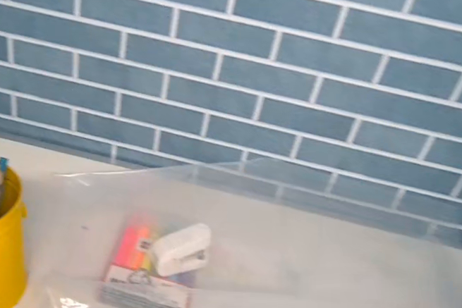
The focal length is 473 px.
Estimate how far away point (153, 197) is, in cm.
60.8
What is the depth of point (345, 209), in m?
0.646
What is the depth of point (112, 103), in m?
0.619
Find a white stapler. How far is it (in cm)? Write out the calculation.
Location: (178, 248)
Endpoints: (152, 261), (211, 242)
Span in the image = sqrt((211 - 152)^2 + (261 - 242)^2) = 62 px
Actual span: about 7.4 cm
Depth = focal length * actual span / span in the image = 473 * 7.4 / 62 = 56.5 cm
